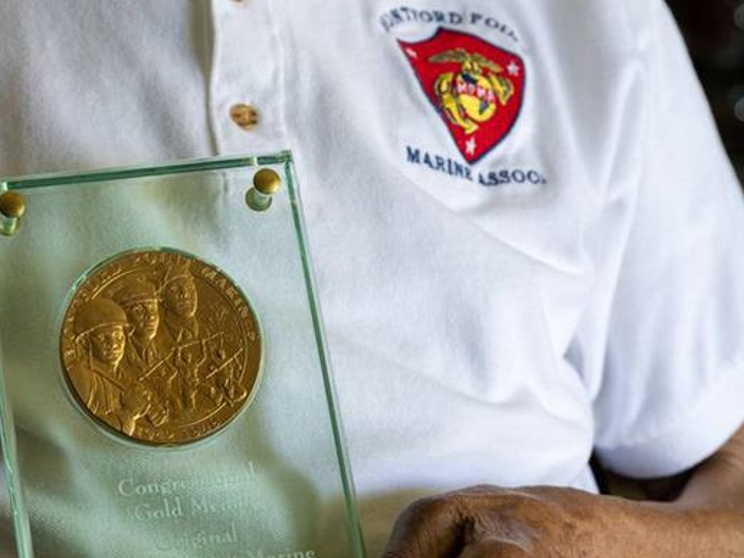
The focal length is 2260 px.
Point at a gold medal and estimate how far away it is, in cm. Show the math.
Location: (160, 347)
Edges: (75, 294), (246, 401)
Size in pixels = sqrt((246 - 75)^2 + (401 - 294)^2) = 202 px
Physical size ≈ 7.6 cm
Distance = focal length * physical size / size in pixels = 2260 * 7.6 / 202 = 85.0 cm
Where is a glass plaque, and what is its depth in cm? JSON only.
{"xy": [170, 424], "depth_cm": 84.7}
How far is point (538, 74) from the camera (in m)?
1.014
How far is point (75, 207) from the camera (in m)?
0.873
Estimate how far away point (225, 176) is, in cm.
88.4
